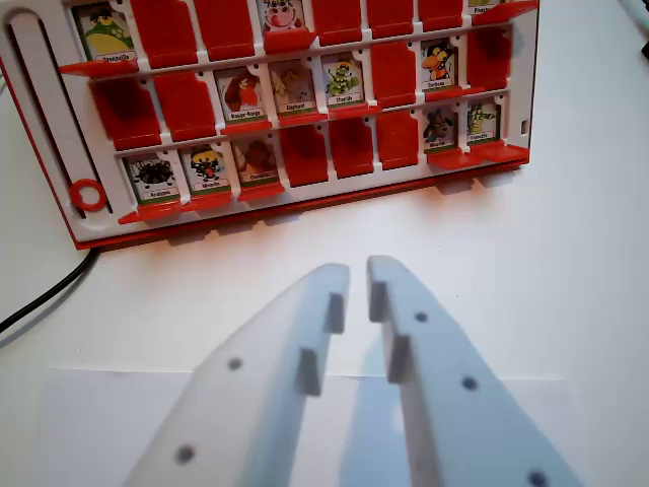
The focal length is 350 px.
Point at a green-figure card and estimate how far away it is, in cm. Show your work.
Position in the image: (345, 79)
Edges: (325, 82), (362, 78)
Size in pixels = sqrt((362 - 325)**2 + (82 - 78)**2) = 37 px
Actual size ~ 2.3 cm
Distance = focal length * actual size / size in pixels = 350 * 2.3 / 37 = 21.8 cm
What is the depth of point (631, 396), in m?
0.202
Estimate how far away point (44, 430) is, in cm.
18.7
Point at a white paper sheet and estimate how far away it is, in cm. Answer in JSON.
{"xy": [81, 426], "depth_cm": 18.9}
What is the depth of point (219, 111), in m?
0.207
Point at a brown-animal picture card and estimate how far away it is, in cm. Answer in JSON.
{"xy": [243, 96], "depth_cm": 21.2}
